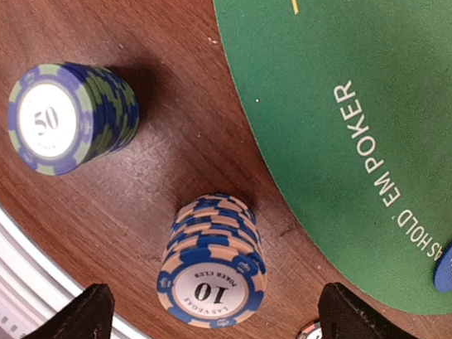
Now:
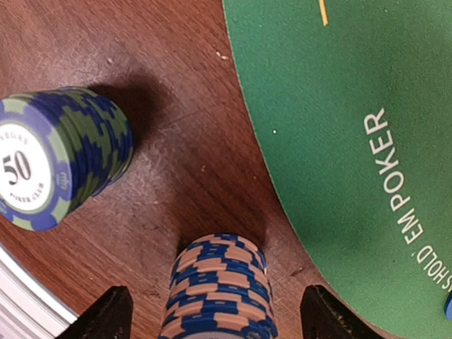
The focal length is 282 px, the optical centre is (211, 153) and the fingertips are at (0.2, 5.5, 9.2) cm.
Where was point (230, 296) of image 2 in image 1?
[221, 231]
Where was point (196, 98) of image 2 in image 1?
[192, 75]
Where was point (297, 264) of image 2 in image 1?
[284, 224]
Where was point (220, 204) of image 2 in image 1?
[213, 165]
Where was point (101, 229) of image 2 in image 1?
[108, 194]
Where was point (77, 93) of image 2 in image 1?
[96, 67]
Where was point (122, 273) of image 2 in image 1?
[126, 238]
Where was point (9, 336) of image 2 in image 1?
[14, 318]
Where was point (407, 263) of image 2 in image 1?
[389, 226]
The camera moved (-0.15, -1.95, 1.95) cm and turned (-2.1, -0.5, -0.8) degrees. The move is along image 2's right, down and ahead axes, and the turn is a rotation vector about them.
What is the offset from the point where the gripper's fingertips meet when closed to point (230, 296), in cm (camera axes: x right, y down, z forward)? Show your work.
Match in image 1: (221, 231)
Lens distortion: too large to triangulate
Depth ≈ 7.9 cm
Right of the camera ≈ 0.6 cm
Down from the camera ≈ 4.4 cm
From the fingertips = (right, down, depth) − fingertips = (0.6, 4.4, 7.9) − (0.2, 5.5, 9.2) = (0.4, -1.1, -1.3) cm
Between the fingers? maybe
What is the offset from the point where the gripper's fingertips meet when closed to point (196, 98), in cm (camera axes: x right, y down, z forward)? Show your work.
Match in image 1: (192, 75)
Lens distortion: too large to triangulate
Depth ≈ 10.2 cm
Right of the camera = (x − centre x) × depth ÷ focal length = (196 − 211) × 10.2 ÷ 282 = -0.5 cm
Down from the camera = (y − centre y) × depth ÷ focal length = (98 − 153) × 10.2 ÷ 282 = -2.0 cm
From the fingertips = (right, down, depth) − fingertips = (-0.5, -2.0, 10.2) − (0.2, 5.5, 9.2) = (-0.7, -7.5, 1.0) cm
Between the fingers? no
